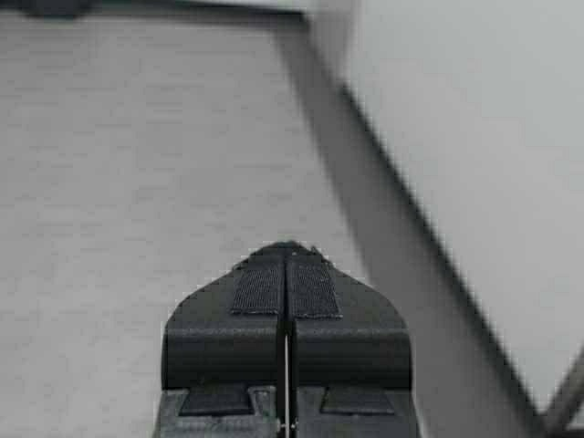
- Check whether the distance from the camera to the point at (465, 156) is below 2 ft. Write 1 for yes and 0 for no.
- 0
- The point at (328, 133) is it farther from camera than the point at (451, 131)? Write 1 for yes and 0 for no.
- 1
- How far off is the point at (293, 116) from whoever took this picture? Use a full sentence.
- The distance between the lens and the point at (293, 116) is 6.7 ft.
- What is the Euclidean distance between the point at (451, 131) and the point at (567, 423)? Use a full sentence.
- Going straight from the point at (451, 131) to the point at (567, 423) covers 2.3 ft.
- Looking at this photo, what's the depth of the point at (148, 95)? Use a full sentence.
- The distance from the camera to the point at (148, 95) is 6.5 ft.
- Compute the depth of the point at (567, 423) in camera coordinates. Use a full sentence.
- The point at (567, 423) has a depth from the camera of 3.3 ft.
- Calculate the distance from the point at (293, 116) to the point at (87, 211). Use a full sentence.
- The 3D distance between the point at (293, 116) and the point at (87, 211) comes to 2.8 ft.
